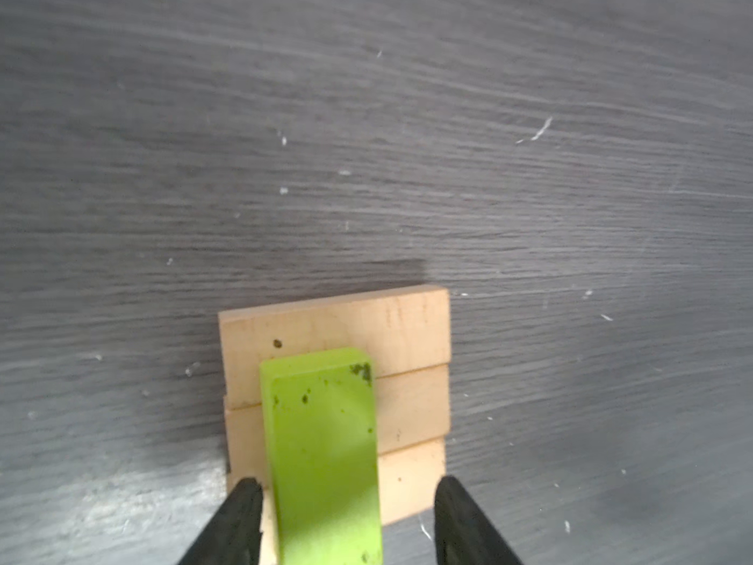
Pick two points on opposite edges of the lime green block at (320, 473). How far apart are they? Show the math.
Actual size ≈ 3.0 cm
Opposite edges: (270, 478), (376, 469)
Apparent size = sqrt((376 - 270)^2 + (478 - 469)^2) = 106 px
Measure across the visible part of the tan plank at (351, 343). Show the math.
Actual size ≈ 7.4 cm
Opposite edges: (223, 361), (449, 331)
Apparent size = sqrt((449 - 223)^2 + (361 - 331)^2) = 228 px
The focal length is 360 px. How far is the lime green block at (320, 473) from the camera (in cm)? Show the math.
Distance = focal length * actual size / apparent size = 360 * 3.0 / 106 = 10.2 cm
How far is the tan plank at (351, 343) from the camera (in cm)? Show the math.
Distance = focal length * actual size / apparent size = 360 * 7.4 / 228 = 11.7 cm
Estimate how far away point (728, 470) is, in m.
0.226
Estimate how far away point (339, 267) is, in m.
0.124
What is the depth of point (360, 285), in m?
0.128
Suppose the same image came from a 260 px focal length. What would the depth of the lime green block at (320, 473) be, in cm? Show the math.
Distance = focal length * actual size / apparent size = 260 * 3.0 / 106 = 7.4 cm
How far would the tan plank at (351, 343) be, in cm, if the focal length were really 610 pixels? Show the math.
Distance = focal length * actual size / apparent size = 610 * 7.4 / 228 = 19.8 cm
